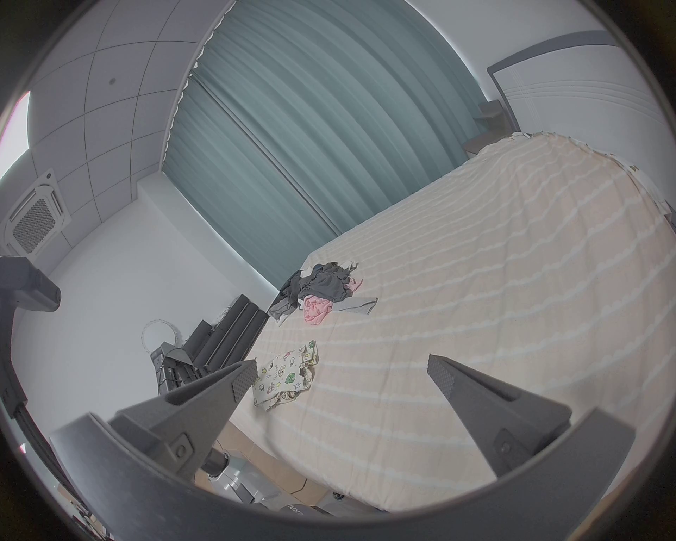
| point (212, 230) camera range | 238 centimetres. |
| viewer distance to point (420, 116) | 100 centimetres. |
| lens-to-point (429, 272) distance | 55 centimetres. |
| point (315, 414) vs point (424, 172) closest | Point (315, 414). |
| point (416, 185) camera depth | 135 centimetres. |
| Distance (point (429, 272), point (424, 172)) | 113 centimetres. |
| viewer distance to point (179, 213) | 207 centimetres. |
